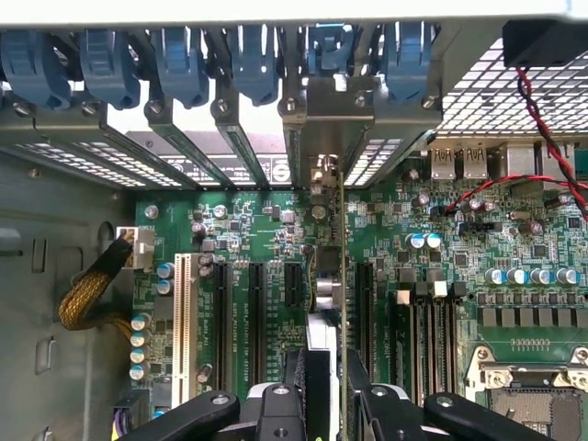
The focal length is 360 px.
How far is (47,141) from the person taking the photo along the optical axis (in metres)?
0.119

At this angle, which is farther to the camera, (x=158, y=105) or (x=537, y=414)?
(x=537, y=414)

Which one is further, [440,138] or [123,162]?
[440,138]

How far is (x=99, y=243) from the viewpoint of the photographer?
0.194 metres

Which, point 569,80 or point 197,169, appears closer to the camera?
point 569,80

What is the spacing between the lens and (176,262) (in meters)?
0.203

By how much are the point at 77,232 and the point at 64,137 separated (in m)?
0.075

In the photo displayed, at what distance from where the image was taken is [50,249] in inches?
6.18

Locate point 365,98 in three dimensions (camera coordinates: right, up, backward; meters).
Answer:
(0.021, 0.037, -0.105)

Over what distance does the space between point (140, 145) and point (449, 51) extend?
4.24 inches

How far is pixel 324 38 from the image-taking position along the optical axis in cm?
9.6

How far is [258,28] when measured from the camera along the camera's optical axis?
0.091 metres

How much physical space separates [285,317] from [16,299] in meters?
0.128

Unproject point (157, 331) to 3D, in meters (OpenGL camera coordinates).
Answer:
(-0.080, -0.062, -0.211)

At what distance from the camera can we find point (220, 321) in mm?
211

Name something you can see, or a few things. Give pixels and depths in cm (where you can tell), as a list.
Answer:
- processor socket [533,395]: 20.2 cm
- gpu [331,293]
- motherboard [440,267]: 21.1 cm
- blue retention clips [178,60]: 9.3 cm

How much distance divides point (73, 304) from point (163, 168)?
0.069 meters

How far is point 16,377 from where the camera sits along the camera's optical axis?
13.8cm
